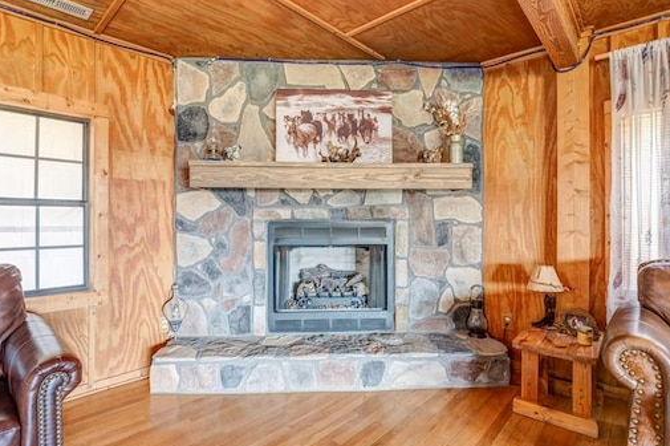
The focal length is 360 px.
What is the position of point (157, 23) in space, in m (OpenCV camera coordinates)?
(-1.14, -1.28, 2.29)

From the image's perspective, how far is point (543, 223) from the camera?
267cm

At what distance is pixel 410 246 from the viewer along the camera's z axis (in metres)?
2.90

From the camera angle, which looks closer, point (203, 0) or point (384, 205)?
point (203, 0)

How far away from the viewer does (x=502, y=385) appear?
8.21 feet

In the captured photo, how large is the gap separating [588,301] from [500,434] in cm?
110

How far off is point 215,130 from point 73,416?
2052 millimetres

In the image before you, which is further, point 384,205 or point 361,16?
point 384,205

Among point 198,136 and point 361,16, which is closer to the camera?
point 361,16

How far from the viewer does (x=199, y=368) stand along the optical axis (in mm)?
2384

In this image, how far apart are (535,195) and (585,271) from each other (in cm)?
61

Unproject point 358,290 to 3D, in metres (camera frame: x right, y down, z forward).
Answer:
(0.19, 0.55, 2.99)

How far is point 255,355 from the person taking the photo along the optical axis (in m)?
2.44

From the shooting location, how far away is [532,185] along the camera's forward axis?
2.71m

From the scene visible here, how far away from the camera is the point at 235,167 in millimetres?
2547

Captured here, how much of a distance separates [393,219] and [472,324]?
3.21 ft

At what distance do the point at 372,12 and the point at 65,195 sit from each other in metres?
2.30

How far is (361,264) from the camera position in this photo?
306 centimetres

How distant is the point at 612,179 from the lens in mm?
2311

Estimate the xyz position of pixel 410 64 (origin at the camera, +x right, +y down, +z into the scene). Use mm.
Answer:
(604, -1273, 2891)

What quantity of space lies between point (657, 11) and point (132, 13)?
317 centimetres
